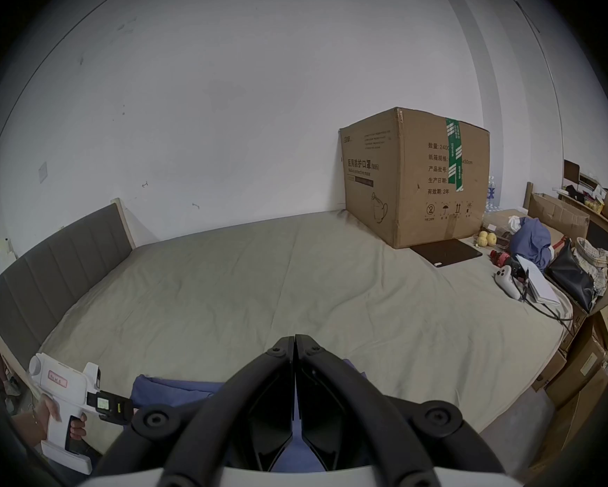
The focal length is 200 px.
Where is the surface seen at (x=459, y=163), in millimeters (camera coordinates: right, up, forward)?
(599, 313, 574)

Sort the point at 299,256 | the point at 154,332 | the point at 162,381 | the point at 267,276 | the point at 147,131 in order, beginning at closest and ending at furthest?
the point at 162,381
the point at 154,332
the point at 267,276
the point at 299,256
the point at 147,131

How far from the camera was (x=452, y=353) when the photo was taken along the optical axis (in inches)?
10.98

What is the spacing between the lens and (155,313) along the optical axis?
0.462 meters

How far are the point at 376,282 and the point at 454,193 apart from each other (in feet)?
1.653

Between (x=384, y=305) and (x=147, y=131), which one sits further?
(x=147, y=131)

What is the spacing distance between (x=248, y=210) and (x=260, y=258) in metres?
0.545

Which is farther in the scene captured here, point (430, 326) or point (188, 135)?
point (188, 135)

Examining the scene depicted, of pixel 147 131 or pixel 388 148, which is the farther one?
pixel 147 131

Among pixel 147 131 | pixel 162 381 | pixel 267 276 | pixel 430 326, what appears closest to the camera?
pixel 162 381

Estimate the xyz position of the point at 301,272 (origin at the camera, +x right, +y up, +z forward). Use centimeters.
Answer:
(-0.7, -9.0, 60.5)

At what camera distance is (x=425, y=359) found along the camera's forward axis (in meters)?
0.285

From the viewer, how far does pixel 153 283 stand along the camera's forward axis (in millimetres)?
614

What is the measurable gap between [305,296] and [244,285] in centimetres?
19.5

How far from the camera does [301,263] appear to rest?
2.169 feet

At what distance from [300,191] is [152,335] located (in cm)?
103.1

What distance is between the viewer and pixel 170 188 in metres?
1.029

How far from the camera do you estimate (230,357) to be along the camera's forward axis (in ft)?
1.114

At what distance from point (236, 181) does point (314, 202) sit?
1.580ft

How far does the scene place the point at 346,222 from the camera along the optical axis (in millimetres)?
994

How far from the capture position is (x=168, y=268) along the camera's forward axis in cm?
72.0

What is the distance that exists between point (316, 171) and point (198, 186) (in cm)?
72.0

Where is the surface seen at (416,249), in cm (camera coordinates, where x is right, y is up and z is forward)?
(41.9, -2.0, 66.4)
